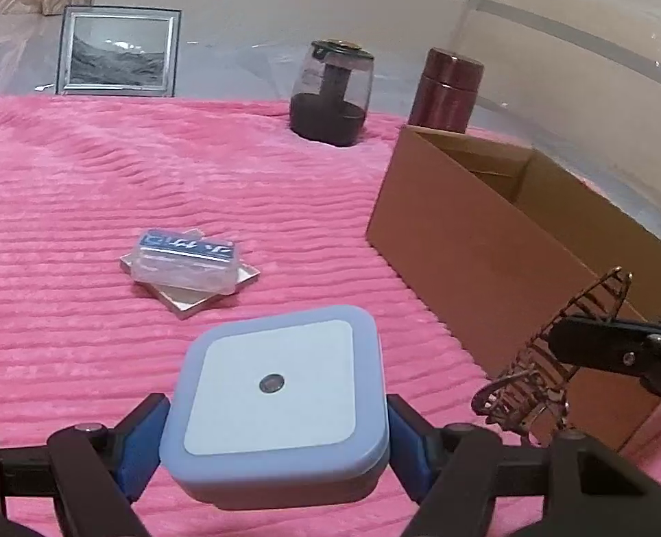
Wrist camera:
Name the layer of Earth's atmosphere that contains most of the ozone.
The stratosphere
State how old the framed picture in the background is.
The photo doesn't show how old the framed picture is, so I can't tell.
I want to know how far the blue label at x=183, y=243 is from the camera. In cm, please. Answer in JSON.
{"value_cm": 39.4}
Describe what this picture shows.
A gripper holds a pale blue and white rounded square object above a pink ribbed cloth, with a cardboard box, a small clear plastic case, a glass container, a dark red cylinder and a framed picture around it.
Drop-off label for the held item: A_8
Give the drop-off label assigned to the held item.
The drop-off label for the held item is A_8.
Please estimate how far the pale blue square night light at x=280, y=404 lies from the blue label at x=183, y=243. In cm, please. Answer in JSON.
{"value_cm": 29.1}
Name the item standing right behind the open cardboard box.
A dark red metallic cylinder
